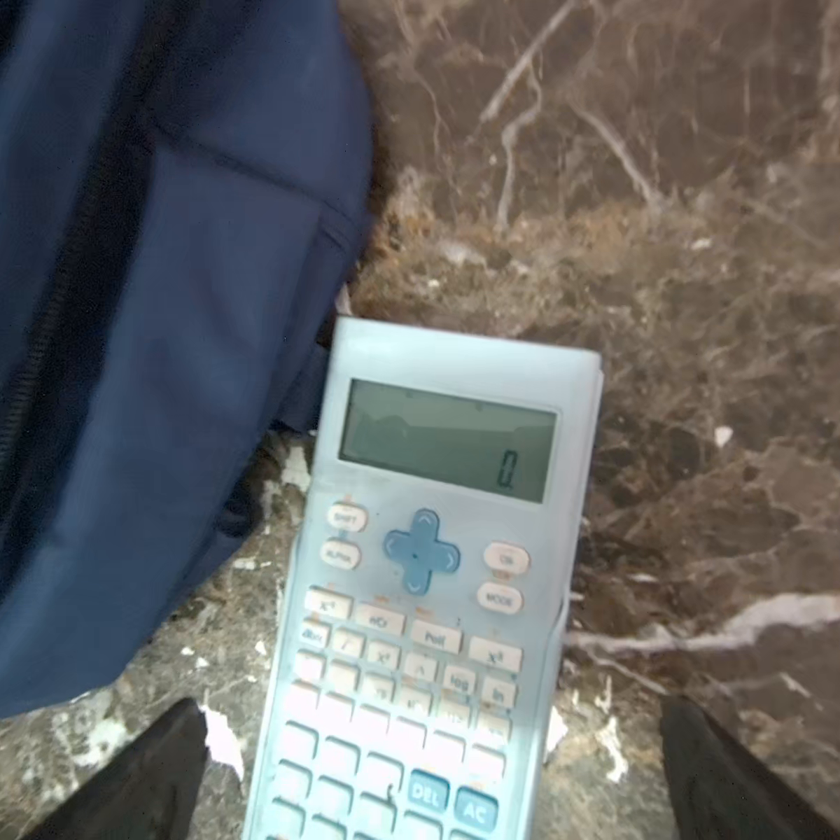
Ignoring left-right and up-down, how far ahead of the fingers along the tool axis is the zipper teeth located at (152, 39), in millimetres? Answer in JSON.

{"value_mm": 69}

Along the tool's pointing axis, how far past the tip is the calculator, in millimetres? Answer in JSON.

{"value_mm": 39}

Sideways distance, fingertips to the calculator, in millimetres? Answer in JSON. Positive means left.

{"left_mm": -2}

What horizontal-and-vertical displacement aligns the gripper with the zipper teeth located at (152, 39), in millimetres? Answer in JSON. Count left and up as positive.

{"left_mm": 60, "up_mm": 111}

